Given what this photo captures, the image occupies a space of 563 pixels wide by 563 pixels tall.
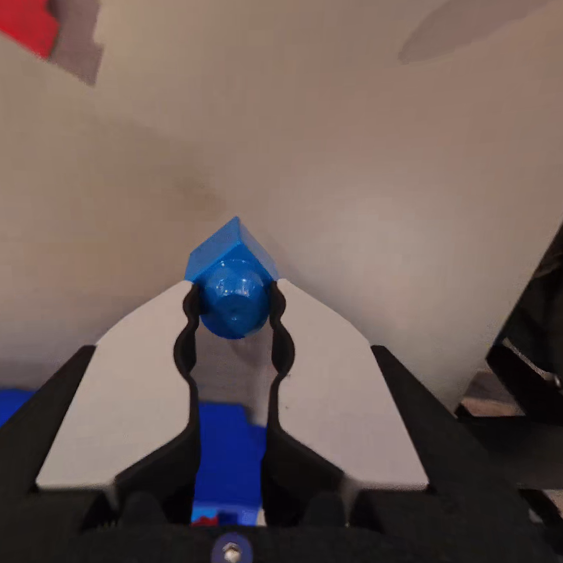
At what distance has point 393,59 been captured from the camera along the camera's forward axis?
21.4cm

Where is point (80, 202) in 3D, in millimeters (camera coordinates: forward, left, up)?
(213, 129, 49)

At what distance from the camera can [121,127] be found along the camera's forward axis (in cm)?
20.3

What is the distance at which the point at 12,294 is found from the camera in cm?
22.7

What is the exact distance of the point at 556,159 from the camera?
24.9 cm

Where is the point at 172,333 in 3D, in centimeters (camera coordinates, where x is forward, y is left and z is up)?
(9.3, 3.1, -1.5)

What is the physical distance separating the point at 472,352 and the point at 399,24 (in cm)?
23.3

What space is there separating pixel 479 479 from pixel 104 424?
0.234 ft

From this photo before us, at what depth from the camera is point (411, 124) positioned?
0.748 ft

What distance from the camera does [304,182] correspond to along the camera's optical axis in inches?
9.09

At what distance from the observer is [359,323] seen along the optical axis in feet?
0.91

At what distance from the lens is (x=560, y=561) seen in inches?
14.28

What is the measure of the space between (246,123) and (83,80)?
93 millimetres

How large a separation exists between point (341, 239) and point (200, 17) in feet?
0.49

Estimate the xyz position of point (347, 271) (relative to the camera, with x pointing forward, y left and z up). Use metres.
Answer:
(0.258, -0.043, 0.005)

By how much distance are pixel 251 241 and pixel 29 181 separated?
6.16 inches

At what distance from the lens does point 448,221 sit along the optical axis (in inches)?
10.03
